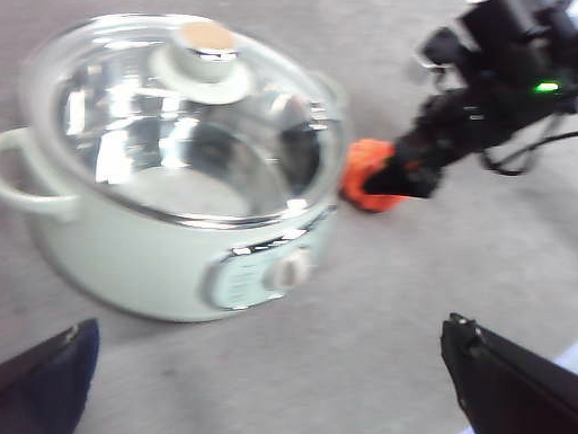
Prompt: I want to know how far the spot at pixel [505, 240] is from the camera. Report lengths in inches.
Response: 23.7 inches

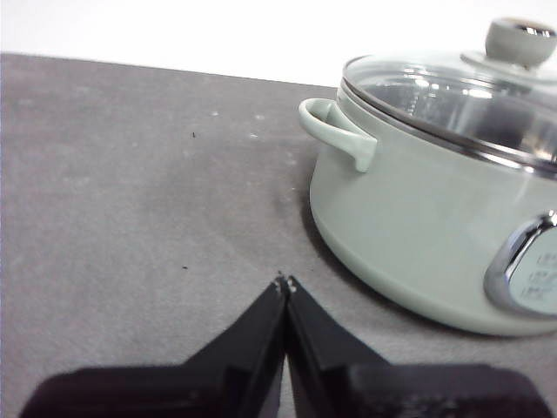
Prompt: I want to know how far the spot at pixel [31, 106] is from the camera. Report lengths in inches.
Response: 19.8 inches

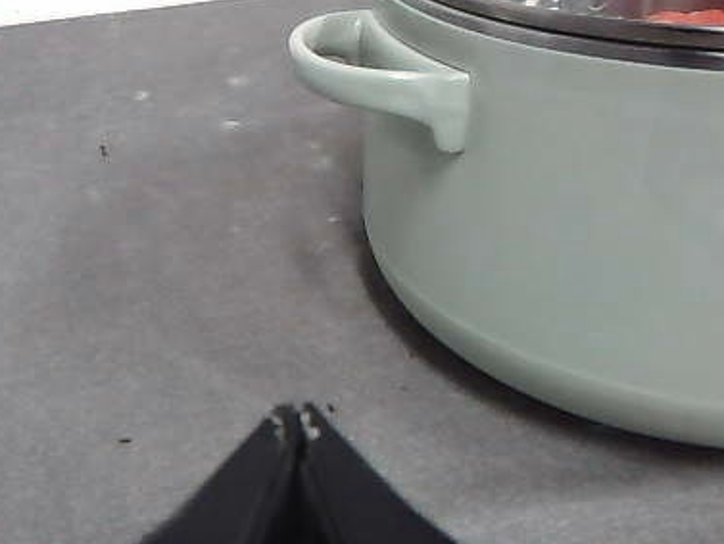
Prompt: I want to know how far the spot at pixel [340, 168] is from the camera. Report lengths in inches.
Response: 18.6 inches

